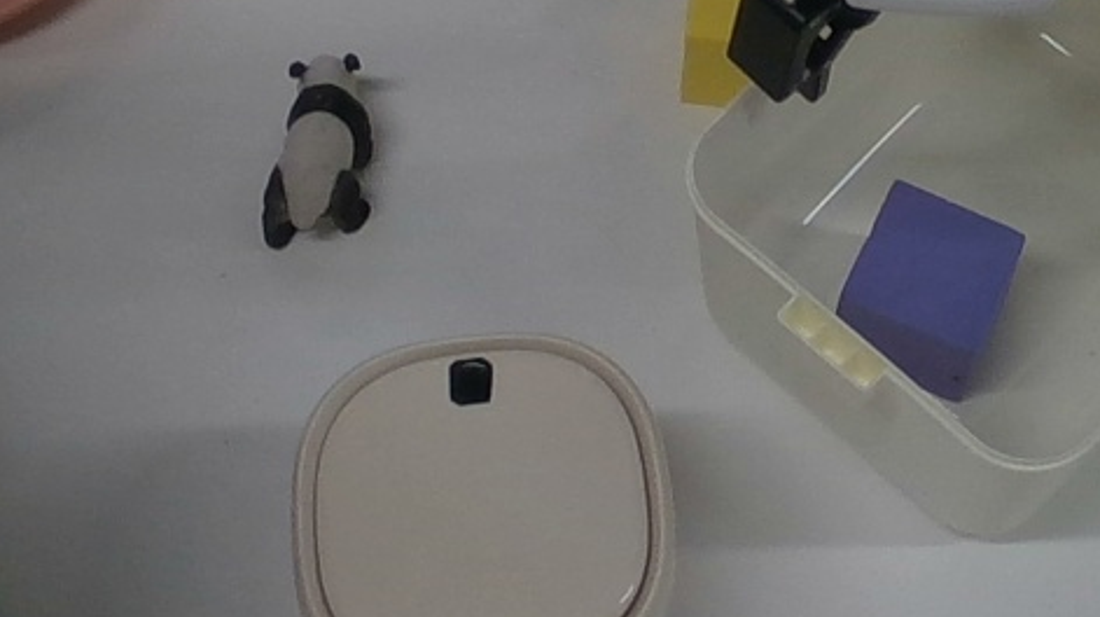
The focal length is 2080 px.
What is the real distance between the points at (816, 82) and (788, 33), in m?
0.08
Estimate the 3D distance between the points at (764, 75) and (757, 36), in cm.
2.4
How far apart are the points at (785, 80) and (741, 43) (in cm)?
2.1
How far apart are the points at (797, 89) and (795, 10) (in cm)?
9.0
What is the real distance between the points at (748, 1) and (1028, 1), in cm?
13.4
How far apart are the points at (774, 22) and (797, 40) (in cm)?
1.0
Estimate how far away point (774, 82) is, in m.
0.74
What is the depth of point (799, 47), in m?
0.72
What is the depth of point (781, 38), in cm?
71.5
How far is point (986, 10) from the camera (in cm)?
61.1
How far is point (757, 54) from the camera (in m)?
0.75
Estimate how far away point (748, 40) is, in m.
0.74
